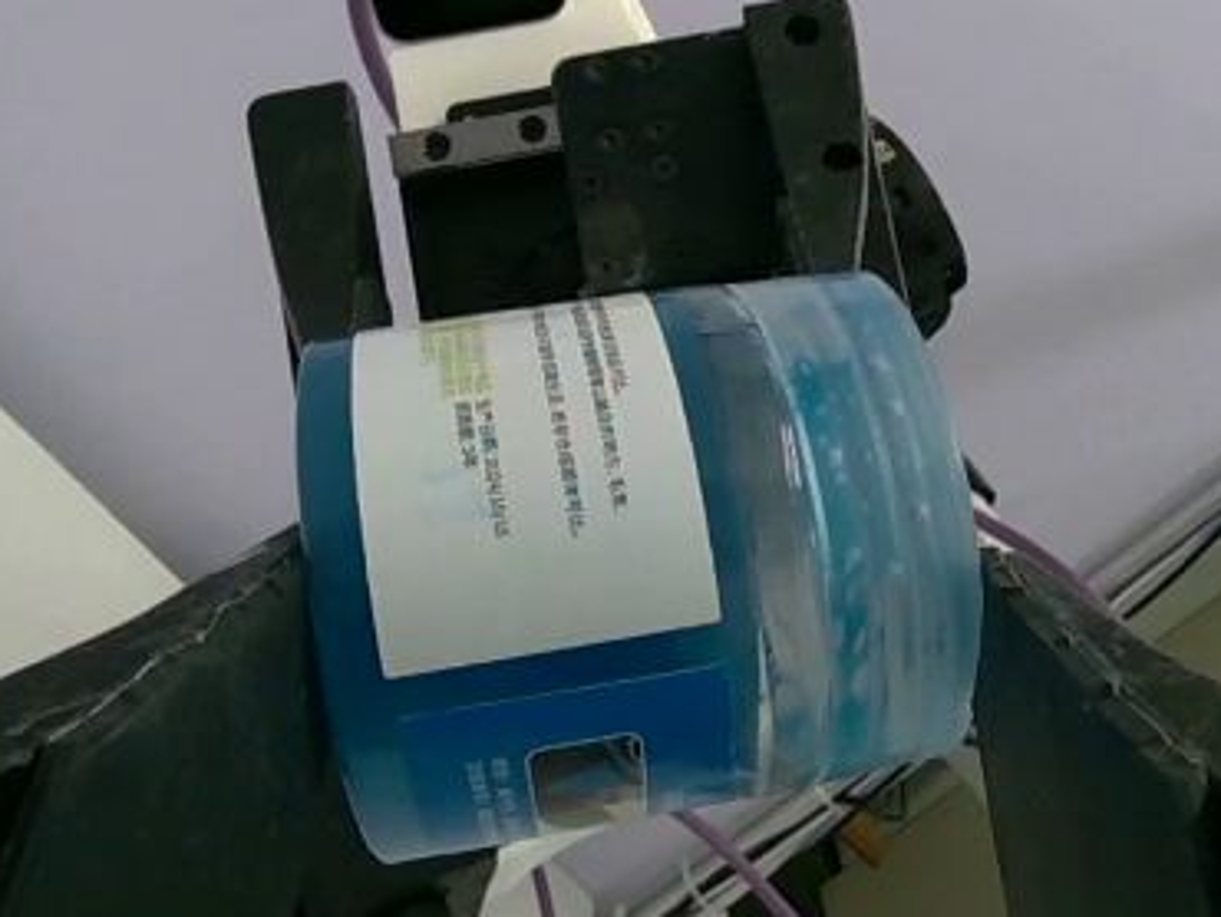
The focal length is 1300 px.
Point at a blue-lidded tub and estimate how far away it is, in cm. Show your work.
Position in the image: (648, 562)
Endpoints: (314, 609), (969, 500)
Apparent size = √((969 - 314)² + (609 - 500)²) = 664 px
True size ≈ 7.0 cm
Depth = focal length × true size / apparent size = 1300 × 7.0 / 664 = 13.7 cm
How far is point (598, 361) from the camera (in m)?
0.145
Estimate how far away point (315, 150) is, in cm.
24.7
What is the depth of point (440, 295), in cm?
27.5
